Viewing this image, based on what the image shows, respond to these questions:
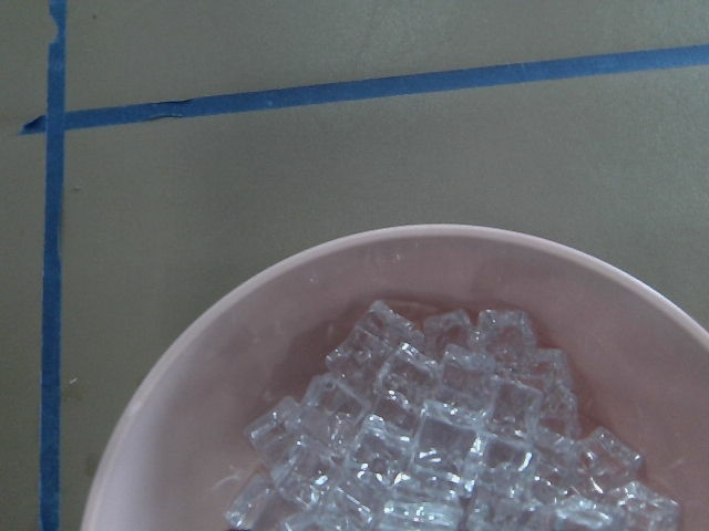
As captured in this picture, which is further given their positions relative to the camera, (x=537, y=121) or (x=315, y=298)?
(x=537, y=121)

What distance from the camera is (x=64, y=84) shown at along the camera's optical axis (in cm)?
27.3

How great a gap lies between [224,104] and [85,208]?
0.292 feet

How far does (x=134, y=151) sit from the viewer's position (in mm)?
265

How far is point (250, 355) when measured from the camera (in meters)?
0.179

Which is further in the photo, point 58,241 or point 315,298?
point 58,241

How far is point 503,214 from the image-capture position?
0.248m

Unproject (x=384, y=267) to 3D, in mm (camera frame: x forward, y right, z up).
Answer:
(167, 10, -1)

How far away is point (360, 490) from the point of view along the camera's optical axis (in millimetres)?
188

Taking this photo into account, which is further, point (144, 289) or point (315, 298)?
point (144, 289)

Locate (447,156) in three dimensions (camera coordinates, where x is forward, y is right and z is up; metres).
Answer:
(0.254, 0.045, 0.053)

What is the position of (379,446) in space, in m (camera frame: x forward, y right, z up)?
(0.191, 0.009, -0.068)

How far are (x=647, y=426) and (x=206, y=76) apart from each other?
10.01 inches

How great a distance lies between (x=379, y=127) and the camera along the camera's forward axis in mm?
258

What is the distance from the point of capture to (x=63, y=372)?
25.2 centimetres

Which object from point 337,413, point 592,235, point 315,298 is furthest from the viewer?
point 592,235

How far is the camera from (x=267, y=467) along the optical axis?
0.201 meters

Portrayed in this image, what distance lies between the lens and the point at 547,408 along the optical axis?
0.195 m

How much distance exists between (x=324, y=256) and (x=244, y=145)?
0.135 m

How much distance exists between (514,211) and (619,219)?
1.95 inches

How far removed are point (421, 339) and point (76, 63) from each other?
23.4 centimetres

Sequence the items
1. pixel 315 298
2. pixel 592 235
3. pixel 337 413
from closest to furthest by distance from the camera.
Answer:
pixel 315 298 < pixel 337 413 < pixel 592 235

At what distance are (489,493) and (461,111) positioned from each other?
17.5cm
